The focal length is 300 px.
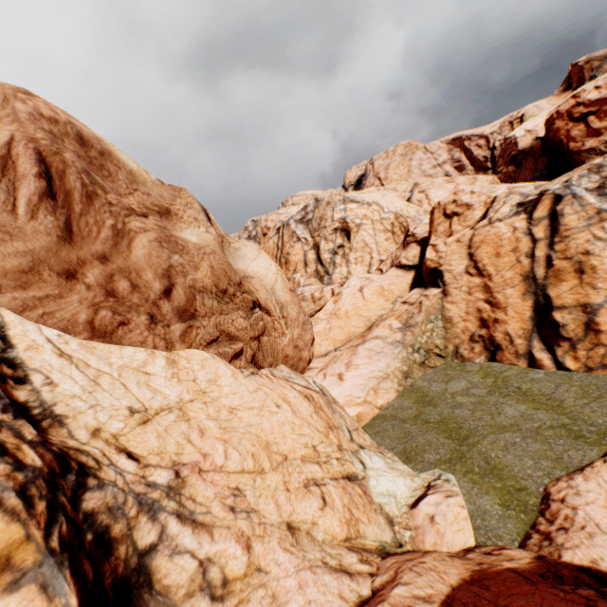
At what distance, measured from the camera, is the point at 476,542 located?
21.1ft

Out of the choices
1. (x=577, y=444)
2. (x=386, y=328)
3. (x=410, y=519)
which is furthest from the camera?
(x=386, y=328)

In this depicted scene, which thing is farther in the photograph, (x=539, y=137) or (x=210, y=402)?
(x=539, y=137)

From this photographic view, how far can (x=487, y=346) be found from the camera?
13.9m

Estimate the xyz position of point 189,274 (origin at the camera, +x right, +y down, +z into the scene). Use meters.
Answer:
(-3.76, -0.95, 9.98)

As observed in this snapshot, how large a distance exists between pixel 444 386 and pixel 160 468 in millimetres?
11736

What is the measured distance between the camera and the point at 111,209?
8.58 meters

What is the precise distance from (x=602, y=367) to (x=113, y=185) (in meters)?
17.4

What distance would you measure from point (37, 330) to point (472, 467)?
11209 millimetres

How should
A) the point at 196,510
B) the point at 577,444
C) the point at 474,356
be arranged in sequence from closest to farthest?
the point at 196,510
the point at 577,444
the point at 474,356

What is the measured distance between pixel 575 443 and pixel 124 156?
16.2 meters

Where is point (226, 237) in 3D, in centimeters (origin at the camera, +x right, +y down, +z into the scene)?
(-370, -316, 1454)

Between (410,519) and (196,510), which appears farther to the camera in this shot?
(410,519)

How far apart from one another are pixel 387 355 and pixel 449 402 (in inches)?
152

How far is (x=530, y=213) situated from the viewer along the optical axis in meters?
13.7

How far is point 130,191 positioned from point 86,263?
4.01 meters

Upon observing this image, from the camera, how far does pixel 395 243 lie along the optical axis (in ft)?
104

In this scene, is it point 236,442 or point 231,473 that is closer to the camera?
point 231,473

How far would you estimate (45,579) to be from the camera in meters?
3.13

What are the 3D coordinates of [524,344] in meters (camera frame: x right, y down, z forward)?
(9.22, 1.72, 12.64)

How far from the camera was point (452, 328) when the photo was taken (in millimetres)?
15367

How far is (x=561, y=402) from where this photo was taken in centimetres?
970

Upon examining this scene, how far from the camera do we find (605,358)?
1045 centimetres
